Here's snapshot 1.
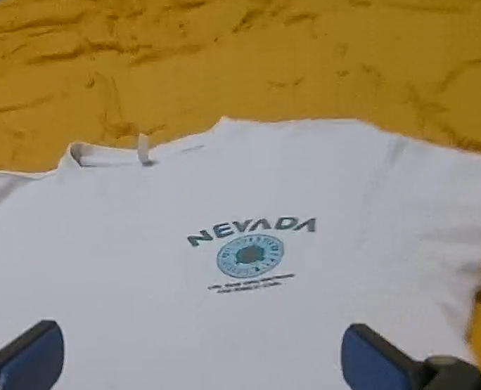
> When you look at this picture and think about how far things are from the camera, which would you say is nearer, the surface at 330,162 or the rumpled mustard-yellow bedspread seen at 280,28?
the surface at 330,162
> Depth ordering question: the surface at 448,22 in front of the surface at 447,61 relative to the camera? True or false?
false
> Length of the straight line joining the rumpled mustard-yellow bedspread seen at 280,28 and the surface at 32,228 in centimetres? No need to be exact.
59 centimeters
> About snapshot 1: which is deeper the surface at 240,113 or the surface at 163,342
the surface at 240,113
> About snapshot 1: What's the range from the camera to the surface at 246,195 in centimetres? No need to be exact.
46 centimeters
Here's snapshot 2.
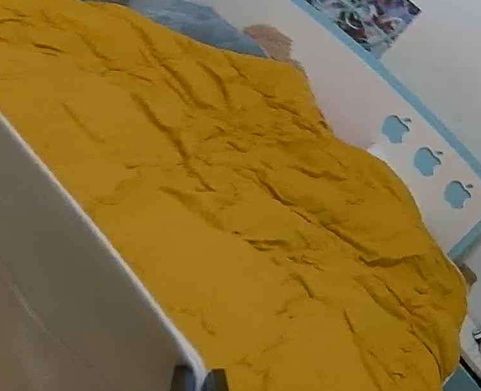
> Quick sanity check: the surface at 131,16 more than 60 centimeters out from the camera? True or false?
true
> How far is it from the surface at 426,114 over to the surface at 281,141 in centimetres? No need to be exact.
73 centimeters
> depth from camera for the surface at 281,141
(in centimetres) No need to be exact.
145 centimeters
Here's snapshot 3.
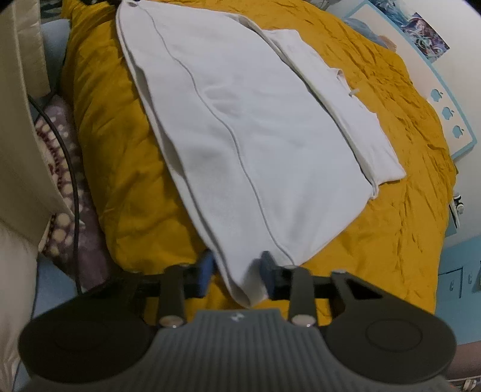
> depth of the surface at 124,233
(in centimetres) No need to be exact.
17 centimeters
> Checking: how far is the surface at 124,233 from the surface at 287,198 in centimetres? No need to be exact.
15 centimeters
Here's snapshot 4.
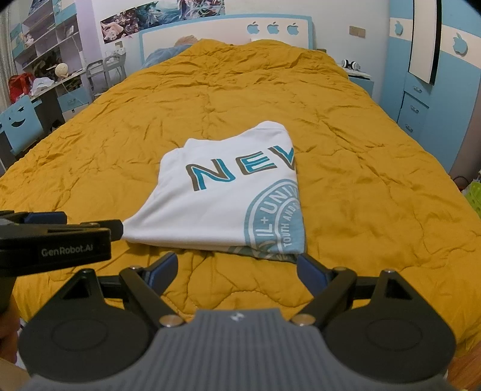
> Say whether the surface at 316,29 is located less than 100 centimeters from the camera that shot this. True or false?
false
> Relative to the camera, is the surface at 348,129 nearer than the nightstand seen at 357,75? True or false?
true
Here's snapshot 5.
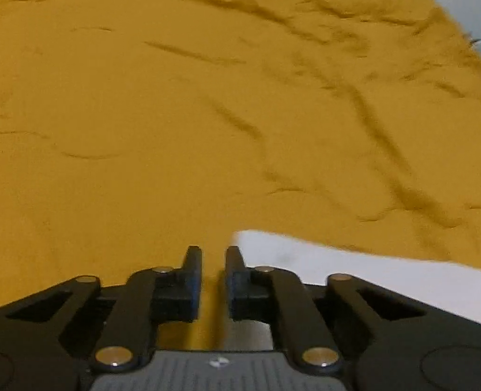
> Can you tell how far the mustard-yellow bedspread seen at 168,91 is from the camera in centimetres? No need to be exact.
32 centimeters
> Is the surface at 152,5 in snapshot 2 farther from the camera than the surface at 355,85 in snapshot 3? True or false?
true
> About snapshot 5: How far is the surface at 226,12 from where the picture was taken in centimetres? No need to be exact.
56 centimeters
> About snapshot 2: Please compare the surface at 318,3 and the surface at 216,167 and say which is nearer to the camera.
the surface at 216,167
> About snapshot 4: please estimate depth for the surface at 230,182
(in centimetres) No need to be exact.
37 centimeters
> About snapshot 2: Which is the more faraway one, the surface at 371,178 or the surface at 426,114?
the surface at 426,114
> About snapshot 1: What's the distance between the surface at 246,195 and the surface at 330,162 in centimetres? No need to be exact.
8 centimeters
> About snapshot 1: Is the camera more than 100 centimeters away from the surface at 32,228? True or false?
false
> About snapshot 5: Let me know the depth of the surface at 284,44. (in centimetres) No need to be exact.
50 centimeters
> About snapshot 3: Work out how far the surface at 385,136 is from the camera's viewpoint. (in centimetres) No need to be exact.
52 centimeters
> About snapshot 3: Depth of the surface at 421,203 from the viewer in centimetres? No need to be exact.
54 centimeters
